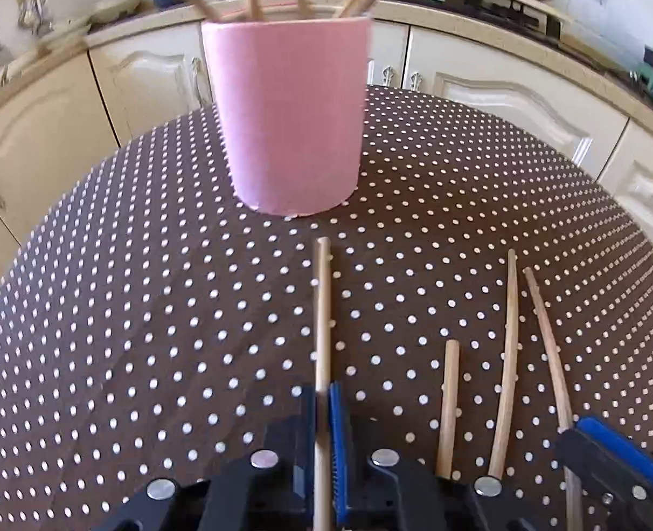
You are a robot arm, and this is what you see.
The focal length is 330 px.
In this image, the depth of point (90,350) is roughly thirteen centimetres.
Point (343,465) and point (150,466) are nine centimetres apart.
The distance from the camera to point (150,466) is ten centimetres.
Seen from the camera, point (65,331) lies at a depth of fourteen centimetres.
